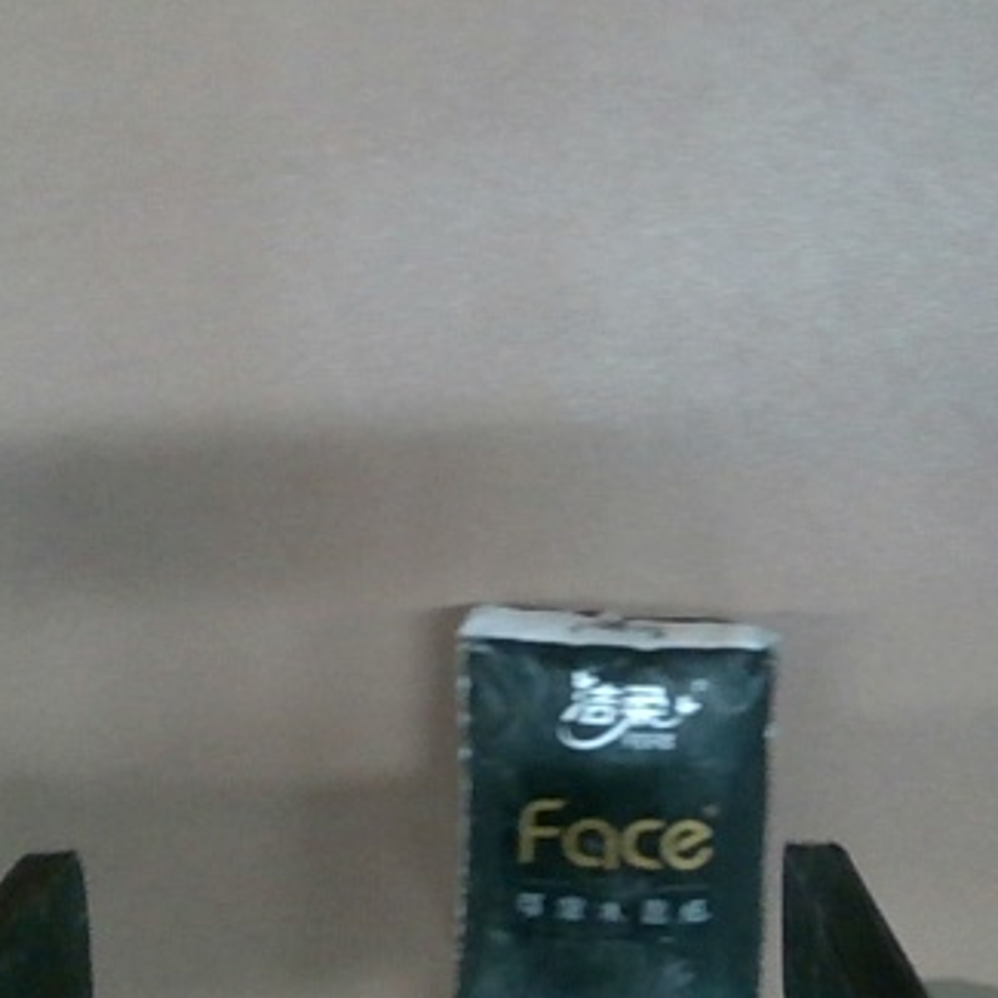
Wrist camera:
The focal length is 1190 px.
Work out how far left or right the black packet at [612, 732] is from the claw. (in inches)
right 1.1in

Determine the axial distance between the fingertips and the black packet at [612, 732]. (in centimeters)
3.2cm

